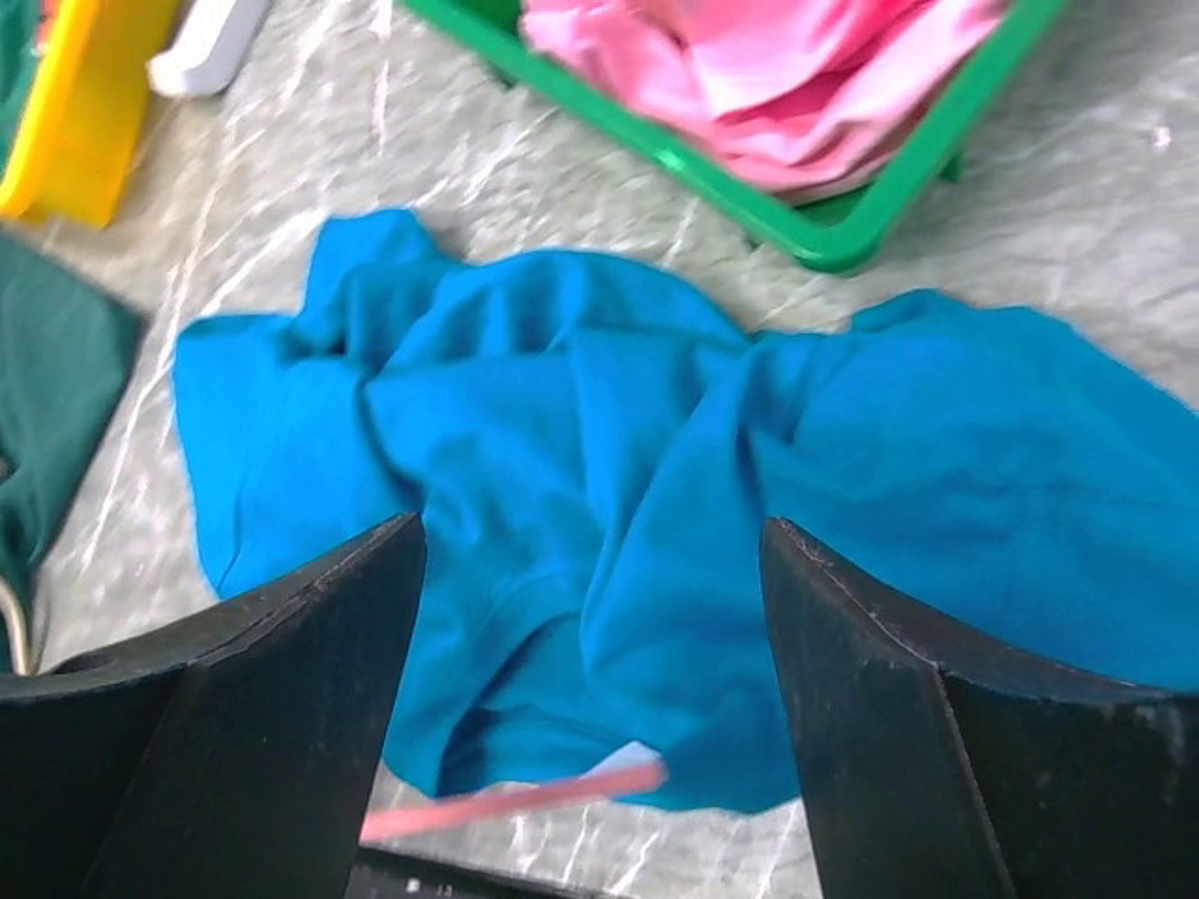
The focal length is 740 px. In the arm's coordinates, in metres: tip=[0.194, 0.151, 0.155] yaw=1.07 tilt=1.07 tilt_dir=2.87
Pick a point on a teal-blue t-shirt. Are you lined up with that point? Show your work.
Teal-blue t-shirt: at (592, 441)
Spot straight below the gripper: (713, 543)
Error right in the picture ≈ -0.039 m
Error up in the picture ≈ 0.034 m
Picture right, in the arm's axes = (cos(yaw), sin(yaw)) = (cos(1.07), sin(1.07)) = (0.480, 0.877)
Picture up, in the arm's axes = (-sin(yaw), cos(yaw)) = (-0.877, 0.480)
Move = error right × picture right + error up × picture up = -0.039 × (0.480, 0.877) + 0.034 × (-0.877, 0.480) = (-0.049, -0.018) m
Target = tip + move = (0.194, 0.151) + (-0.049, -0.018) = (0.145, 0.133) m
Length of the move = √((-0.049)² + (-0.018)²) = 0.052 m
Lined up (within 0.02 m)? 0.052 ≥ 0.02, so no
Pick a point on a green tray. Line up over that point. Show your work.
Green tray: at (834, 235)
Spot straight below the gripper: (713, 543)
Error right in the picture ≈ 0.041 m
Error up in the picture ≈ 0.093 m
Picture right, in the arm's axes = (cos(yaw), sin(yaw)) = (cos(1.07), sin(1.07)) = (0.480, 0.877)
Picture up, in the arm's axes = (-sin(yaw), cos(yaw)) = (-0.877, 0.480)
Move = error right × picture right + error up × picture up = 0.041 × (0.480, 0.877) + 0.093 × (-0.877, 0.480) = (-0.062, 0.081) m
Target = tip + move = (0.194, 0.151) + (-0.062, 0.081) = (0.132, 0.232) m
Length of the move = √((-0.062)² + 0.081²) = 0.102 m
Lined up before the move (within 0.02 m)? 0.102 ≥ 0.02, so no
